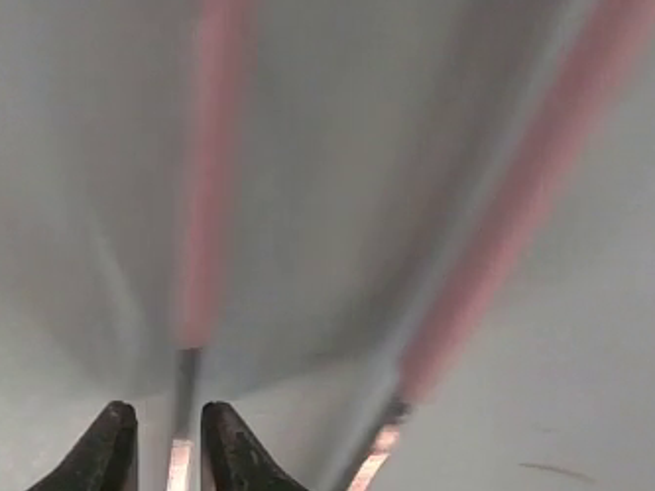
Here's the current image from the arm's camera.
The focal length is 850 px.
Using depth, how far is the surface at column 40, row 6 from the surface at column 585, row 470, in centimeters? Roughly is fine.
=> about 13 centimeters
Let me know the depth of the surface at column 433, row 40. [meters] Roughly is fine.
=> about 0.14 meters
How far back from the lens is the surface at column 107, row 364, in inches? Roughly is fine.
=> about 6 inches
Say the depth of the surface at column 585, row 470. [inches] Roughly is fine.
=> about 7 inches
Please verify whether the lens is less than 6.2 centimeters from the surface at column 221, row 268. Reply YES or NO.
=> NO
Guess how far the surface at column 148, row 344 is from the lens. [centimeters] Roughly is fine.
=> about 15 centimeters
